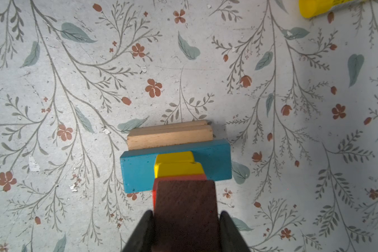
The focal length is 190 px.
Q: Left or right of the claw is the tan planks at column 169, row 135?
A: Left
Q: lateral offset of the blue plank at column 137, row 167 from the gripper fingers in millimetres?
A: Left by 38 millimetres
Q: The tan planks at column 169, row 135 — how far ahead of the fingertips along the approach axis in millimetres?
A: 78 millimetres
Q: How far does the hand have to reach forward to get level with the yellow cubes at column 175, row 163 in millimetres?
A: 41 millimetres
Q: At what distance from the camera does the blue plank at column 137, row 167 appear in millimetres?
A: 151 millimetres
